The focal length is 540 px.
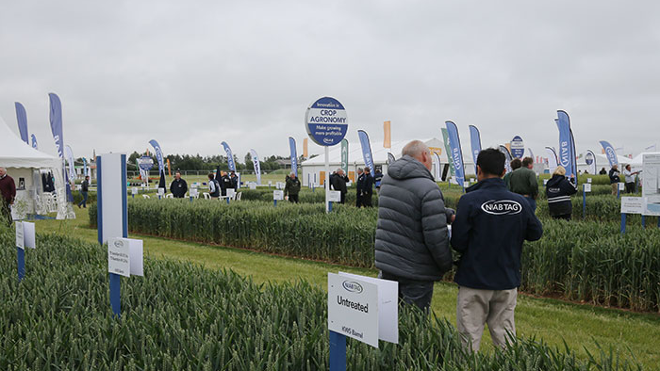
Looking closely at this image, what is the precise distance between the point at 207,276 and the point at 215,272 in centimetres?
27

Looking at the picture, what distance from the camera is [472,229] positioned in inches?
151

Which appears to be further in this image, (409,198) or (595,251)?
(595,251)

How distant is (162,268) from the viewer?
4978mm

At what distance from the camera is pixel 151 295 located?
412 cm

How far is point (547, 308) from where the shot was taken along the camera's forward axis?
6268 millimetres

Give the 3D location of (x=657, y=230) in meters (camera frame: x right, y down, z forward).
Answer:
(4.54, 0.62, 7.55)

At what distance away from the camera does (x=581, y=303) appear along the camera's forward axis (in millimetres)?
6503

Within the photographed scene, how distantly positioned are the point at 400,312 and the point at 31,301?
104 inches

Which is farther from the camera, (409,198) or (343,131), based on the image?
(343,131)

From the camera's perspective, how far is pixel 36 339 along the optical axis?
2745 mm

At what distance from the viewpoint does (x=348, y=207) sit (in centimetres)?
1269

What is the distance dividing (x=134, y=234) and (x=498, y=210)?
12.5 meters

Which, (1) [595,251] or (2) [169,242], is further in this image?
(2) [169,242]

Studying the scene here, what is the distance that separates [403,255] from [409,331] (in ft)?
3.51

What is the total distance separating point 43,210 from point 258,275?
44.5 feet

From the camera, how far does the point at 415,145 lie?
4125 mm

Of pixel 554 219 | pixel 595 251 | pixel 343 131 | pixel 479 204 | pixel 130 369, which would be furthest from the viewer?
pixel 343 131

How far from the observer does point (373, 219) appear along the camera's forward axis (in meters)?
9.72

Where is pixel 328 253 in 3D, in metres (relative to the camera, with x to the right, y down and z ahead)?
(-0.03, 1.22, 9.64)

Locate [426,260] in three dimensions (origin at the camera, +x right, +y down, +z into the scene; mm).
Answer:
(725, 563, 4055)

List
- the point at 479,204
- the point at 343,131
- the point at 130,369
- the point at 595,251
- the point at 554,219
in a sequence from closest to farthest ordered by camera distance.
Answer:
the point at 130,369, the point at 479,204, the point at 595,251, the point at 554,219, the point at 343,131

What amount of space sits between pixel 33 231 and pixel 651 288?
6416mm
